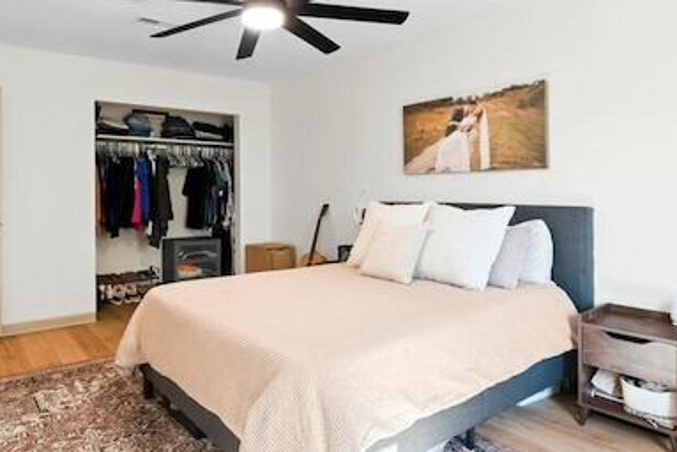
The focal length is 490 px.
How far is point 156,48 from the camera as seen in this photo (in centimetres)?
375

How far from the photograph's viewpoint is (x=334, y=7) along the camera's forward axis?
85.0 inches

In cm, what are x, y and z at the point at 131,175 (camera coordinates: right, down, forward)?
(-204, -50, 454)

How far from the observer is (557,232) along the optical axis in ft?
9.65

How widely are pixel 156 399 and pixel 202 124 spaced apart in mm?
3314

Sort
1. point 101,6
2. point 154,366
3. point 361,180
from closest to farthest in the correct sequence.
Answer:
point 154,366
point 101,6
point 361,180

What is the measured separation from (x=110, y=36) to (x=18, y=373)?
243 cm

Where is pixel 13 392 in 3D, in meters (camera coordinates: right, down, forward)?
(-1.86, 0.95, 2.67)

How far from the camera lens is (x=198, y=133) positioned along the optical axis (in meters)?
5.08

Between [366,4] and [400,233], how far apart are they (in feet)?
4.82

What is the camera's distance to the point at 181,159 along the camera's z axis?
500cm

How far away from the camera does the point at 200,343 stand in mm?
2001

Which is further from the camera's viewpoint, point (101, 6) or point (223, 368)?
point (101, 6)

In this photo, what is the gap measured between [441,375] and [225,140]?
4.02 m

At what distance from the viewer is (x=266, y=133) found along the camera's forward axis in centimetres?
523

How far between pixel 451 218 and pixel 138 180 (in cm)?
309

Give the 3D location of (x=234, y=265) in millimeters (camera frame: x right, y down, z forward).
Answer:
(-1170, 423, 5275)

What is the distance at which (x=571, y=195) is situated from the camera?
2.95 m

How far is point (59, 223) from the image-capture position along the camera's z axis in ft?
12.8

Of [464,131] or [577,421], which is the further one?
[464,131]

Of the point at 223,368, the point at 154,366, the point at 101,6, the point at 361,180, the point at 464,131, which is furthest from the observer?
the point at 361,180

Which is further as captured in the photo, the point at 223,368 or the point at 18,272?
the point at 18,272

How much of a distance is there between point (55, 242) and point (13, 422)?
1919 mm
